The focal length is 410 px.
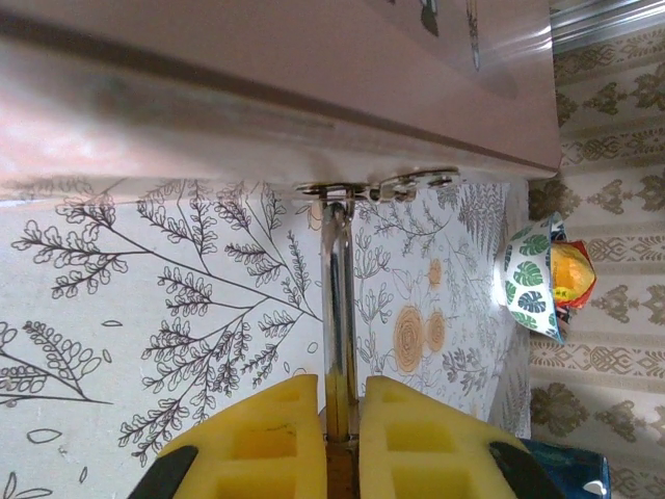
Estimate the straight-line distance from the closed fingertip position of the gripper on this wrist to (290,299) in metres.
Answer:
0.068

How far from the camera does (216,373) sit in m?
0.128

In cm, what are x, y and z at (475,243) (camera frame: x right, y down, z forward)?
(12.0, -0.6, 34.8)

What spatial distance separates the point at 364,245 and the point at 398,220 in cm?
4.1

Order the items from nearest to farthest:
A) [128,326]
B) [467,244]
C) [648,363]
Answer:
[128,326]
[467,244]
[648,363]

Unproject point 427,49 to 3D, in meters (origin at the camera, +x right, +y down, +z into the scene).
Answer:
(0.014, -0.032, 0.064)

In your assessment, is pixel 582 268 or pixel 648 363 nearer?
pixel 582 268

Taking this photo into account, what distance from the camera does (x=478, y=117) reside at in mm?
82

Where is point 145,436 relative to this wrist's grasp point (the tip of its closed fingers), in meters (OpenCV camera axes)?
(-0.053, 0.016, 0.015)

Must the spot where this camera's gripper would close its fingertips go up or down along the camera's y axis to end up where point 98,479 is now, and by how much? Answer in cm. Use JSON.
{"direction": "down", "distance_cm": 2.2}

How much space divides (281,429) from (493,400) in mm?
354

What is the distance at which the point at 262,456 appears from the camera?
0.072 metres

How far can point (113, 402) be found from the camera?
10.2 centimetres

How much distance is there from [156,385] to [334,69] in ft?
0.330

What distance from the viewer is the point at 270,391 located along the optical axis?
8.3cm

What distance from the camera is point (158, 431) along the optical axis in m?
0.112

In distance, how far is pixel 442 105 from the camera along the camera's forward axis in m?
0.067

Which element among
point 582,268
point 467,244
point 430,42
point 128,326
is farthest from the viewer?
point 582,268

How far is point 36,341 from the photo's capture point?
0.090 metres

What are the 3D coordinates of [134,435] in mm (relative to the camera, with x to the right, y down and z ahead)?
(-53, 49, 106)

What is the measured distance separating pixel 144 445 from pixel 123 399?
0.015 metres

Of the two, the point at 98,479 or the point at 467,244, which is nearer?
the point at 98,479

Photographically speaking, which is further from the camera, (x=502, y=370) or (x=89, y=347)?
(x=502, y=370)

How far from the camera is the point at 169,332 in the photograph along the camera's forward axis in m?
0.116

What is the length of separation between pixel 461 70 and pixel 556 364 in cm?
57.1

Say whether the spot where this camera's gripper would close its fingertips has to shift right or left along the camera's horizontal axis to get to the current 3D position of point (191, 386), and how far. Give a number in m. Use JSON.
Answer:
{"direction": "left", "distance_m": 0.045}
